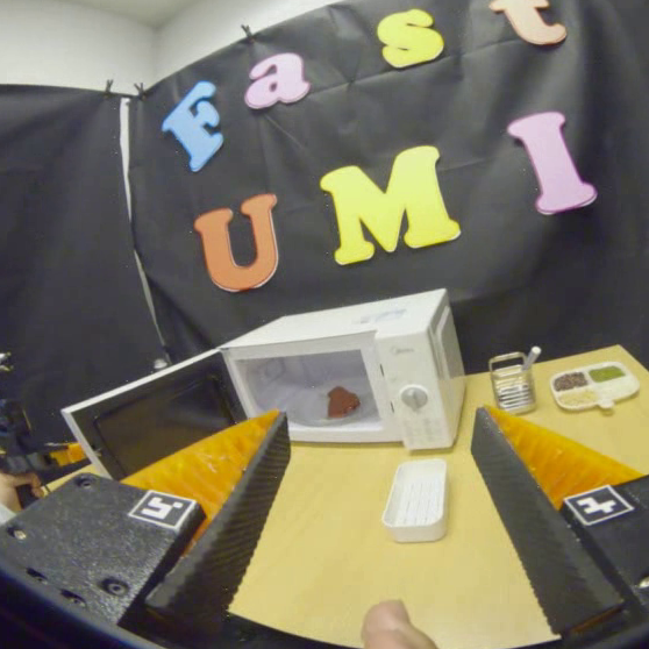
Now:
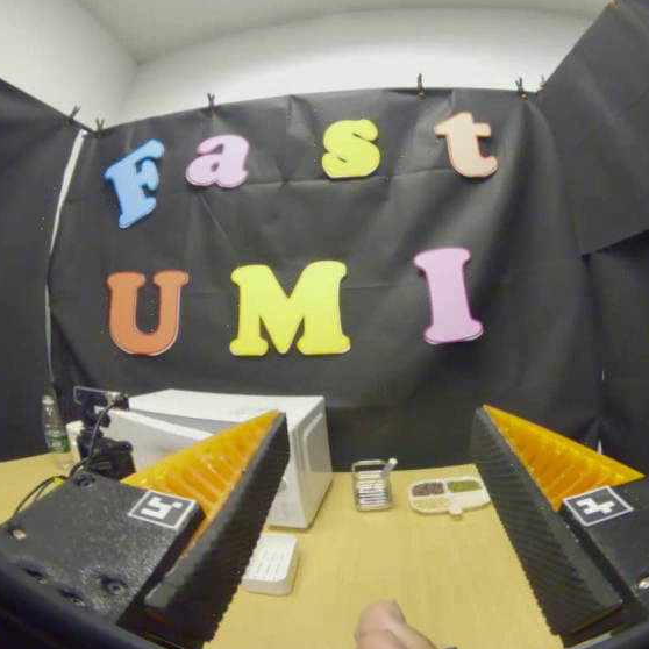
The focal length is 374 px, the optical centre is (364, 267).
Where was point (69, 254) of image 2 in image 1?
[149, 213]
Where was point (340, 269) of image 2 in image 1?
[431, 152]
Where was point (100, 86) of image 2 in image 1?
[124, 58]
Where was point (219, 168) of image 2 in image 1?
[278, 86]
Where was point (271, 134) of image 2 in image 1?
[321, 43]
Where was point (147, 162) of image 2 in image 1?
[201, 103]
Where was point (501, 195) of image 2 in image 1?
[579, 59]
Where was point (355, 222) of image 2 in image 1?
[435, 104]
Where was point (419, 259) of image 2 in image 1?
[513, 129]
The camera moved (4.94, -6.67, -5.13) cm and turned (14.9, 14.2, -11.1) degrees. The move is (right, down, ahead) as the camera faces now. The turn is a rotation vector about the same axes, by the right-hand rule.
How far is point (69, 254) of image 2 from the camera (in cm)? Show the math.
Match in image 1: (149, 213)
Lens distortion: too large to triangulate
Estimated depth ≈ 108.7 cm
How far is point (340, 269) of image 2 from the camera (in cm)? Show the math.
Match in image 1: (431, 152)
Lens distortion: too large to triangulate
Estimated depth ≈ 108.1 cm
